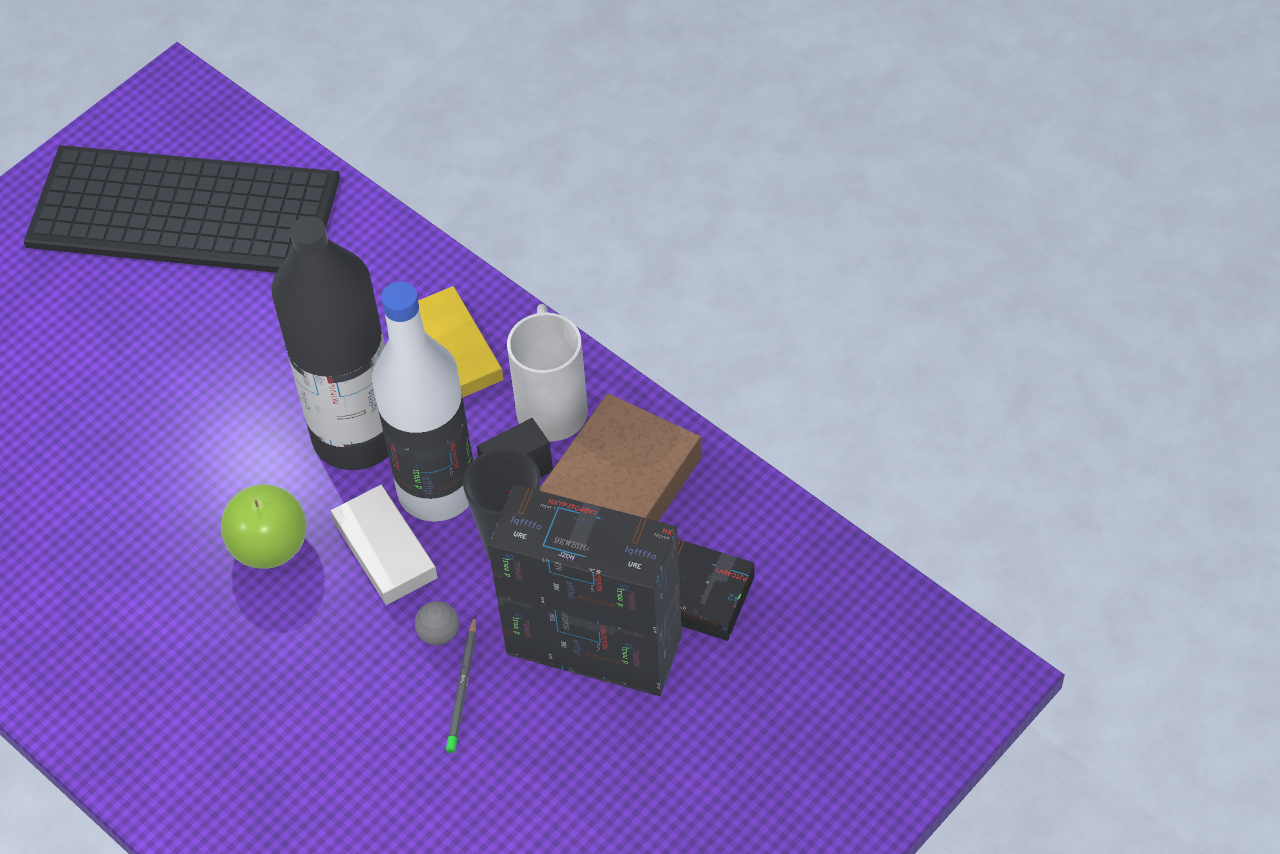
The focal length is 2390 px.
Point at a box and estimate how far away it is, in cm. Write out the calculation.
Pixel: (626, 461)
Edges: (573, 441), (679, 490)
Span in pixels = √((679 - 573)² + (490 - 441)²) = 117 px
Physical span ≈ 10.9 cm
Depth = focal length × physical span / span in pixels = 2390 × 10.9 / 117 = 222.7 cm
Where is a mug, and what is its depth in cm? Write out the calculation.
Pixel: (548, 373)
Edges: (539, 305), (557, 440)
Span in pixels = √((557 - 539)² + (440 - 305)²) = 136 px
Physical span ≈ 13.5 cm
Depth = focal length × physical span / span in pixels = 2390 × 13.5 / 136 = 237.2 cm
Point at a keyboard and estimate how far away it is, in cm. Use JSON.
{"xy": [176, 208], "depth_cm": 244.2}
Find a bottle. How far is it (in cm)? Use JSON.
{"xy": [332, 345], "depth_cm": 210.9}
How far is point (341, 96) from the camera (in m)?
3.347
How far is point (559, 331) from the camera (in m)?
2.246
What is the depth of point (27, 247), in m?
2.439
